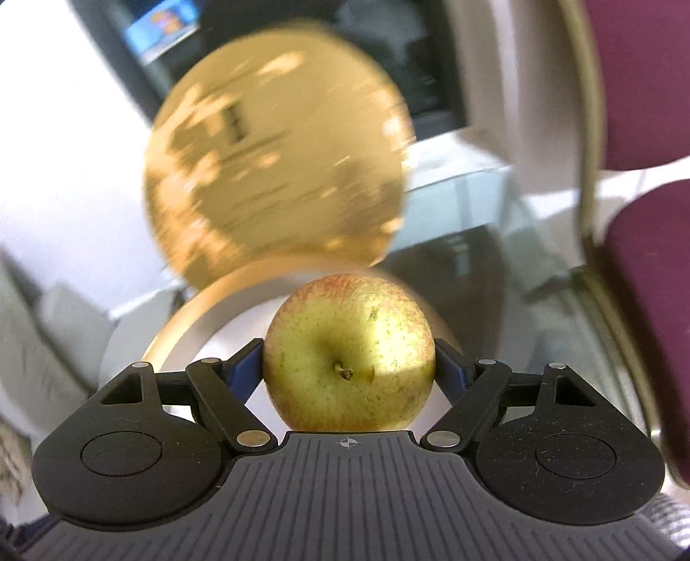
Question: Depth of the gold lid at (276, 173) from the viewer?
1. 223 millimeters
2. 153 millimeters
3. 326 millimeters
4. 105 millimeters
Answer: 3

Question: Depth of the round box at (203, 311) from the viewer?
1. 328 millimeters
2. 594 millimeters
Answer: 1

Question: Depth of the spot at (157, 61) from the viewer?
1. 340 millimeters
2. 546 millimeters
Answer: 1

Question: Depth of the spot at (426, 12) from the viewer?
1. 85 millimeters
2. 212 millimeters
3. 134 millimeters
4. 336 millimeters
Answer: 4

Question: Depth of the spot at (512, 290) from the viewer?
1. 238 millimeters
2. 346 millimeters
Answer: 2

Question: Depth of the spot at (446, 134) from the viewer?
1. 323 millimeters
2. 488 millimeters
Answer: 2

